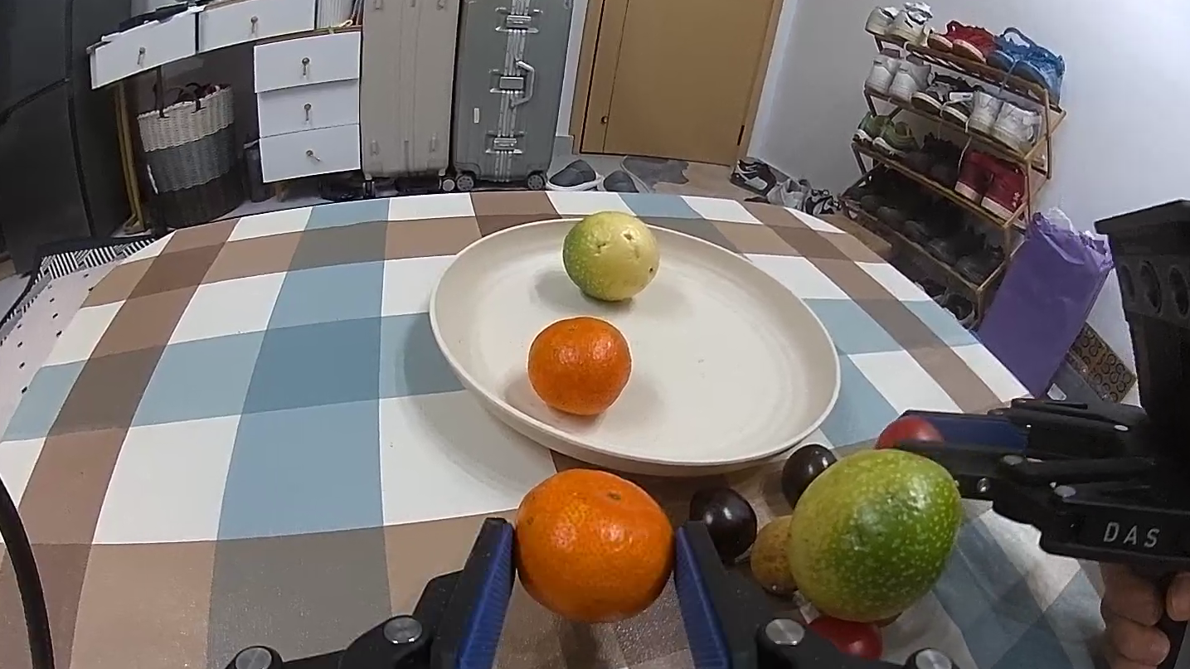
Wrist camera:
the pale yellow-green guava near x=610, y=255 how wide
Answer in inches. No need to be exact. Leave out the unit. 2
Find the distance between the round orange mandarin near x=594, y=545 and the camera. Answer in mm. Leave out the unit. 102
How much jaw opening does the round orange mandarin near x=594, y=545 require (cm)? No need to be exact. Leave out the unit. 4
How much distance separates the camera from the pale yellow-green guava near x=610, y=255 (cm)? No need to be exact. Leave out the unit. 27
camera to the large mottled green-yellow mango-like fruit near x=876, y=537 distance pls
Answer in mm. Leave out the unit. 122
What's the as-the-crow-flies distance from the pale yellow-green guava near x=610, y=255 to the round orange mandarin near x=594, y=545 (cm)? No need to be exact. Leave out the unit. 20
